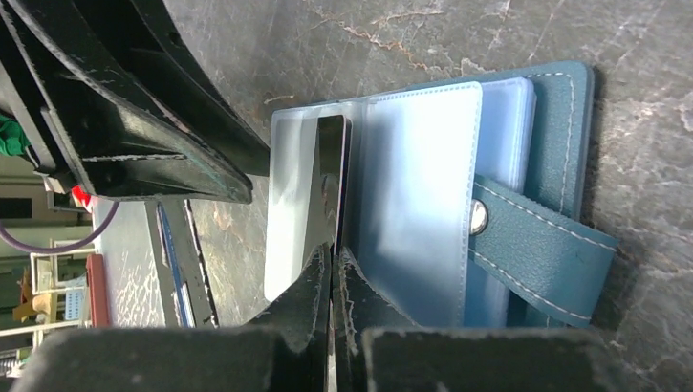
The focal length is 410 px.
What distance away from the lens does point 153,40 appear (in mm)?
194

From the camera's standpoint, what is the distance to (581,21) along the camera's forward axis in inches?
4.10

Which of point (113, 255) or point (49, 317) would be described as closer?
point (113, 255)

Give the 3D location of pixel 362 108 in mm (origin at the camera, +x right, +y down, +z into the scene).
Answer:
(6, -34, 161)

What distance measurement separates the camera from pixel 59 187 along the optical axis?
0.648 ft

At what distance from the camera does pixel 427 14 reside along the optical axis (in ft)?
0.472

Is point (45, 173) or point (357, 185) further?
point (45, 173)

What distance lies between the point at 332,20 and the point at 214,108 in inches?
2.78

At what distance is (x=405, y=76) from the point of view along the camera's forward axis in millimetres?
152

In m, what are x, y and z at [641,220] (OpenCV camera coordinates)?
(0.066, 0.005, 0.093)

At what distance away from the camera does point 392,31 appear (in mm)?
158

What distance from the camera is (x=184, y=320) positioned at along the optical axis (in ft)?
1.164

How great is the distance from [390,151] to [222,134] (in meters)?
0.102

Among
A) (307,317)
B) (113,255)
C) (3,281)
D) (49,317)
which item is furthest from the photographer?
(3,281)

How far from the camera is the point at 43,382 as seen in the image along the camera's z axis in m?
0.030

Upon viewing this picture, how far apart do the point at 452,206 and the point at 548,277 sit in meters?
0.033

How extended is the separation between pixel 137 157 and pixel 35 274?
5046 millimetres

